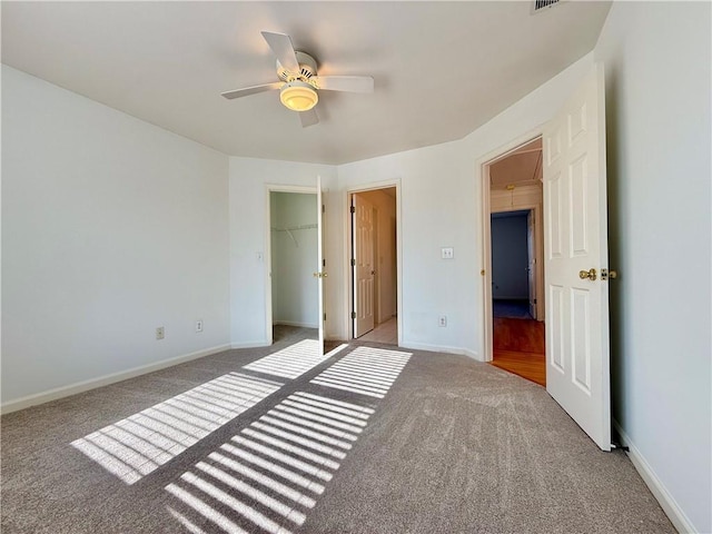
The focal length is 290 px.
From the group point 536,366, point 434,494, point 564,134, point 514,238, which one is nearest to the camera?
point 434,494

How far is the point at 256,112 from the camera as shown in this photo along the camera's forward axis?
8.33 feet

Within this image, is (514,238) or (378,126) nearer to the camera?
(378,126)

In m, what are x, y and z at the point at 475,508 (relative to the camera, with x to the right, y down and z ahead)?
(0.46, 0.94, 1.12)

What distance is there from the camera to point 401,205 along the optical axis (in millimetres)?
3500

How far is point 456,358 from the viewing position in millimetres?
2994

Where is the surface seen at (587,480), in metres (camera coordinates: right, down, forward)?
(1.01, 0.93, 1.25)

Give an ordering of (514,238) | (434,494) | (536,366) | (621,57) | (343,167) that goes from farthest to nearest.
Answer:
(514,238)
(343,167)
(536,366)
(621,57)
(434,494)

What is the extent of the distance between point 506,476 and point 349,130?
2901 mm

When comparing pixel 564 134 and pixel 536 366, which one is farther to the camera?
pixel 536 366

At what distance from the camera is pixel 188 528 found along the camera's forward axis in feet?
3.46

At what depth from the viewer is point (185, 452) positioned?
4.93 feet

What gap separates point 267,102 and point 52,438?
264cm

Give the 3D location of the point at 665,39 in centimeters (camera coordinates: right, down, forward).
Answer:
(119, -87, 111)

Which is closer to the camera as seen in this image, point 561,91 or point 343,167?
point 561,91

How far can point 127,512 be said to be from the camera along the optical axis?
44.4 inches

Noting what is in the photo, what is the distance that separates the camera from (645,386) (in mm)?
1273

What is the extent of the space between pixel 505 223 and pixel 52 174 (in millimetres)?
8993

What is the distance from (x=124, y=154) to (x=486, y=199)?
135 inches

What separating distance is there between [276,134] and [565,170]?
8.34 ft

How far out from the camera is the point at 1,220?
6.27ft

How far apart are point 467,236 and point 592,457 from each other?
207cm

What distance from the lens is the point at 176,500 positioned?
3.89 feet
